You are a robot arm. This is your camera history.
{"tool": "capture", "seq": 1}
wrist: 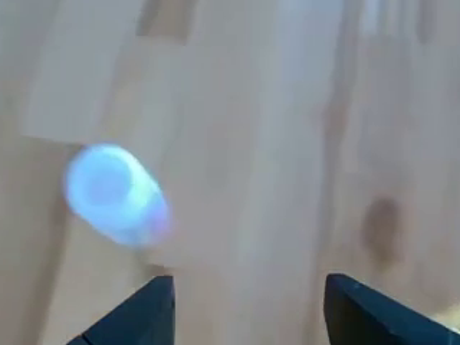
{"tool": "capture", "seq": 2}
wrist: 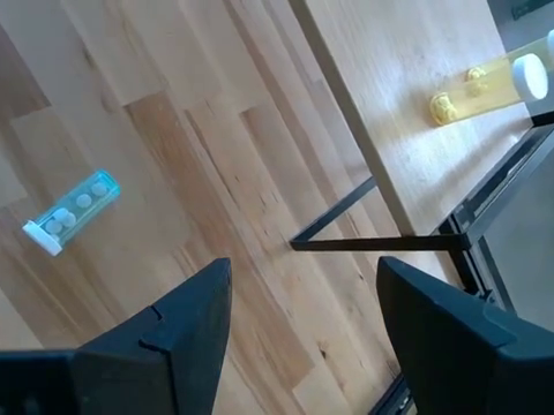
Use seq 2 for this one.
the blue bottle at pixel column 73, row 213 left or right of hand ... Left
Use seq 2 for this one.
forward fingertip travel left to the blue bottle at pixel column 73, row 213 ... 0.15 m
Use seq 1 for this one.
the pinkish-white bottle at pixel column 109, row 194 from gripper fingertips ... 0.09 m
